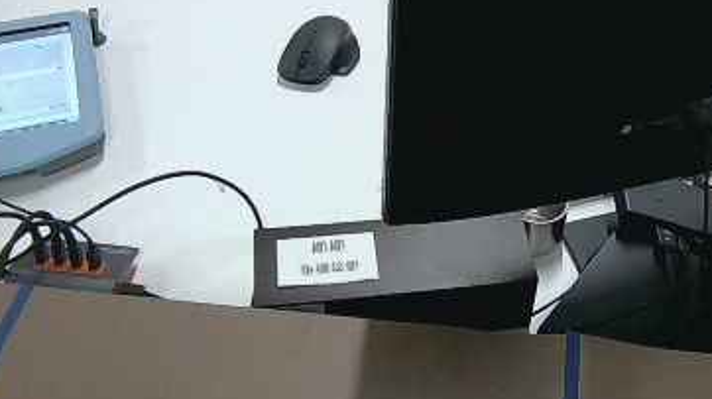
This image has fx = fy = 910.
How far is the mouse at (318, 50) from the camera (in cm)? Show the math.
Actual size ~ 9.1 cm
Endpoints: (278, 68), (354, 35)
Size in the image = sqrt((354 - 278)**2 + (68 - 35)**2) = 83 px
Distance = focal length * actual size / size in the image = 910 * 9.1 / 83 = 99.8 cm
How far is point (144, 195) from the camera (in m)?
0.87
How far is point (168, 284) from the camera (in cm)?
79.7
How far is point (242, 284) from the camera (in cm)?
80.2
